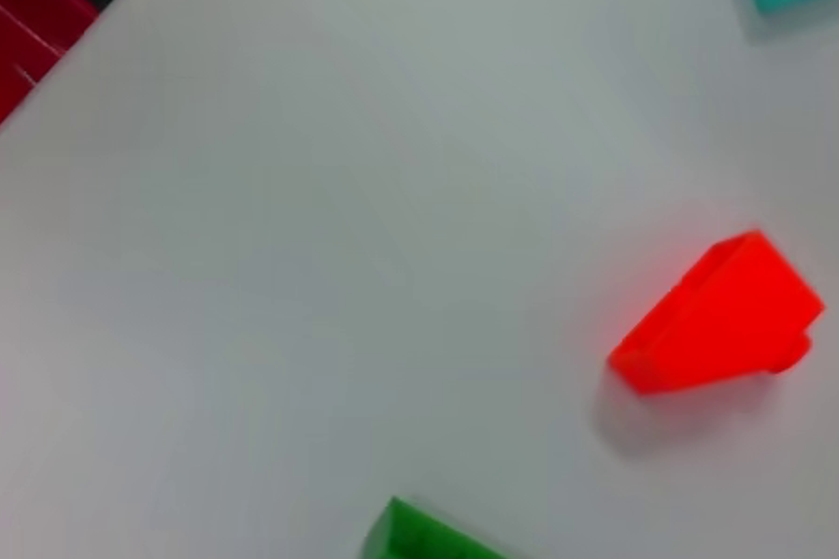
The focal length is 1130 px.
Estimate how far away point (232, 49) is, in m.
0.193
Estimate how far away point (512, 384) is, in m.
0.197
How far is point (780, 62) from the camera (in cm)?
22.1
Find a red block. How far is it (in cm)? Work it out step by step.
Location: (735, 320)
Endpoints: (667, 391), (792, 267)
Size in the image = √((792 − 667)² + (391 − 267)²) = 176 px
True size ≈ 3.2 cm
Distance from the camera = focal length × true size ÷ size in the image = 1130 × 3.2 ÷ 176 = 20.5 cm
